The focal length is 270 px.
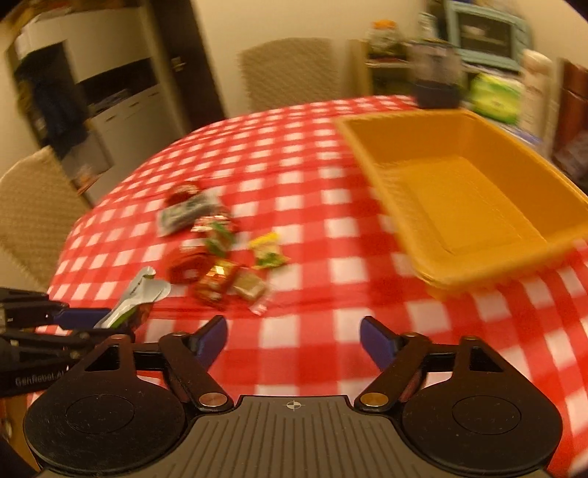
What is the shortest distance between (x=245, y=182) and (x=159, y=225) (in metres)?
0.132

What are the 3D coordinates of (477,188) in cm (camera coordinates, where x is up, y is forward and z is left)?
(7.9, 26.9, -22.1)

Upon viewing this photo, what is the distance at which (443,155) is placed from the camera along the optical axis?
1.066 ft

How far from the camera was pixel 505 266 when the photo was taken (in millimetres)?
121

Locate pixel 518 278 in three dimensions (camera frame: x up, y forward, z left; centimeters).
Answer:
(-2.0, 17.3, -18.9)

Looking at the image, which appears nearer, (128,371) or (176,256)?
(128,371)

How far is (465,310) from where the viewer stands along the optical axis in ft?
0.563

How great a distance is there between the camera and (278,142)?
45.7 centimetres

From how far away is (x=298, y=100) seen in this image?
1.099 m

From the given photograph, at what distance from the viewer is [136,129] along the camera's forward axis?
2.132m

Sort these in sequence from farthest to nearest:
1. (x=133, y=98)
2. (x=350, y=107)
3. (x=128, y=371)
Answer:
(x=133, y=98), (x=350, y=107), (x=128, y=371)

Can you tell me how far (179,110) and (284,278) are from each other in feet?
10.770

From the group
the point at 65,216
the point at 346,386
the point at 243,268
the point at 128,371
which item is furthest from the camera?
the point at 65,216

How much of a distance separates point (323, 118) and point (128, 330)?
50.0 cm

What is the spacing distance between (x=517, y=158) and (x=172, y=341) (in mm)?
355

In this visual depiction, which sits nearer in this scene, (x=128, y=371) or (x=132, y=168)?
(x=128, y=371)

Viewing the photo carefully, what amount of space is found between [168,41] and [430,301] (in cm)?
348.4

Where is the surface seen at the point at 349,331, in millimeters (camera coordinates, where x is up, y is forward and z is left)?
(-54, 184, -39)

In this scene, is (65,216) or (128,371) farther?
(65,216)

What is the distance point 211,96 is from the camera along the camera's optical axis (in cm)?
264.0

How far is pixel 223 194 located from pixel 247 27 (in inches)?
49.54

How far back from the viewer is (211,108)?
2749 millimetres

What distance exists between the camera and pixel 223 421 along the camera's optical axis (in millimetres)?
50
